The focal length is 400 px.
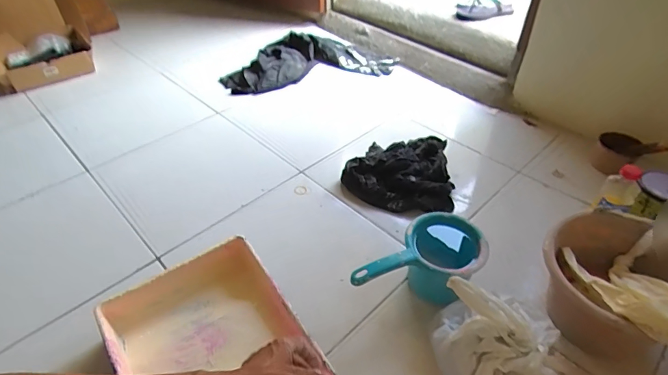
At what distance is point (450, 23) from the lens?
149.8cm

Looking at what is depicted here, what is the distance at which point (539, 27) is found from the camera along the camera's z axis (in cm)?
115.5

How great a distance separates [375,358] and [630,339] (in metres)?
0.448

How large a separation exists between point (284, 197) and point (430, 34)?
0.985 metres

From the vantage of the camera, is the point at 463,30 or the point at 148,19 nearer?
the point at 463,30

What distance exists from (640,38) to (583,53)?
13.6cm

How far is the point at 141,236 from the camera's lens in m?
1.006

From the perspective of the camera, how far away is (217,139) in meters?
1.182

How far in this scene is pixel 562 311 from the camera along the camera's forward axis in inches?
25.64

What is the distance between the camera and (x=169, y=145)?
1170 mm

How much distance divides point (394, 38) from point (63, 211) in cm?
129.1

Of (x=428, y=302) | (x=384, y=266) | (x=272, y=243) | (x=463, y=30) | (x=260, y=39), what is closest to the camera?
(x=384, y=266)

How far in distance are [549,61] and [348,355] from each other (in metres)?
1.041

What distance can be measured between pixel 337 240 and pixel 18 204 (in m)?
0.779

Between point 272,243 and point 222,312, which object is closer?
point 222,312

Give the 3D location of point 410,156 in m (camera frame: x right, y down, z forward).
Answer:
(0.194, -0.079, 1.020)

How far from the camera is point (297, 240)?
3.055 ft

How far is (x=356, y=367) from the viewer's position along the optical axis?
2.249 ft

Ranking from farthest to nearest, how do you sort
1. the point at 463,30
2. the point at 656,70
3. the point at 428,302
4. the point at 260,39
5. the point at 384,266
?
1. the point at 260,39
2. the point at 463,30
3. the point at 656,70
4. the point at 428,302
5. the point at 384,266

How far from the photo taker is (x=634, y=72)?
3.794ft

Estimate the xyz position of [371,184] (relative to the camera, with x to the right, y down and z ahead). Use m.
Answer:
(0.090, -0.007, 0.964)

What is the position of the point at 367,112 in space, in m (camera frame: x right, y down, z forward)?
(0.136, -0.300, 1.606)

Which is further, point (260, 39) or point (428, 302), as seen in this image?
point (260, 39)
